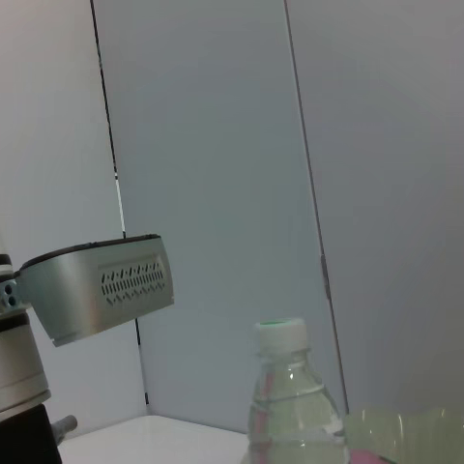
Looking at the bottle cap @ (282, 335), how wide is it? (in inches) ~0.8 in
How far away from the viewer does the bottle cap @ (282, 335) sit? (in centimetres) ~35.0 cm
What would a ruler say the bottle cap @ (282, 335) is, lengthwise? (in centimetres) ~2.9 cm
